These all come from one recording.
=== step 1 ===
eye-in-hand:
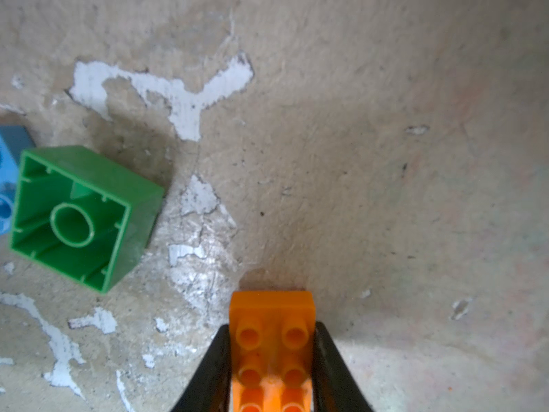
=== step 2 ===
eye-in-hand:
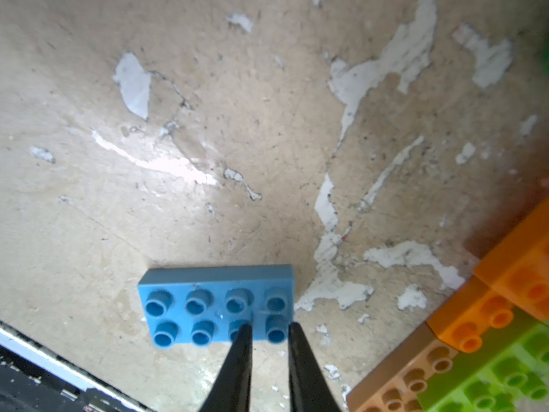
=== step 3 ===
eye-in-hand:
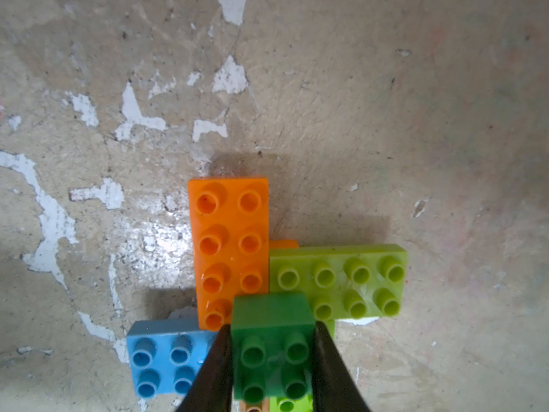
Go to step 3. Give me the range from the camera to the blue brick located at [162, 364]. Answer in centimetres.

10.6

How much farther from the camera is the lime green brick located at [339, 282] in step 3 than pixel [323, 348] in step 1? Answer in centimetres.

2.6

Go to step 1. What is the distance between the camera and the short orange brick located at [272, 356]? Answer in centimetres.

8.7

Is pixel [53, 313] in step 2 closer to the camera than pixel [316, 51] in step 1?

No.

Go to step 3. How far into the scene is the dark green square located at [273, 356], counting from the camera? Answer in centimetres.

8.7

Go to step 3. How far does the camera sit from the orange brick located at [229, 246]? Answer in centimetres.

9.6

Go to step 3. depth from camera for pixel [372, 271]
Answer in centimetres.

10.6

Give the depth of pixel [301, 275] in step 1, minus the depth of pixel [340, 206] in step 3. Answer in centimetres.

-2.5

